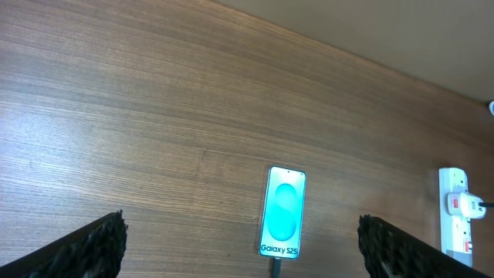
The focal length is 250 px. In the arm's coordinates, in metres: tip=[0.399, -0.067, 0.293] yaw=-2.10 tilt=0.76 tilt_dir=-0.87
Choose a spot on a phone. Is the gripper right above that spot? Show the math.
Phone: at (285, 190)
Where the gripper would land: (185, 208)
Offset right in the image ≈ 0.166 m
Offset up in the image ≈ 0.032 m
Image right, in the arm's axes = (cos(yaw), sin(yaw)) = (cos(-2.10), sin(-2.10)) = (-0.505, -0.863)
Image up, in the arm's axes = (-sin(yaw), cos(yaw)) = (0.863, -0.505)
Move = offset right × image right + offset up × image up = 0.166 × (-0.505, -0.863) + 0.032 × (0.863, -0.505) = (-0.056, -0.159) m
Goal = tip + move = (0.399, -0.067) + (-0.056, -0.159) = (0.343, -0.226) m
Length of the move = √((-0.056)² + (-0.159)²) = 0.169 m
Lined up (within 0.02 m)? 0.169 ≥ 0.02, so no
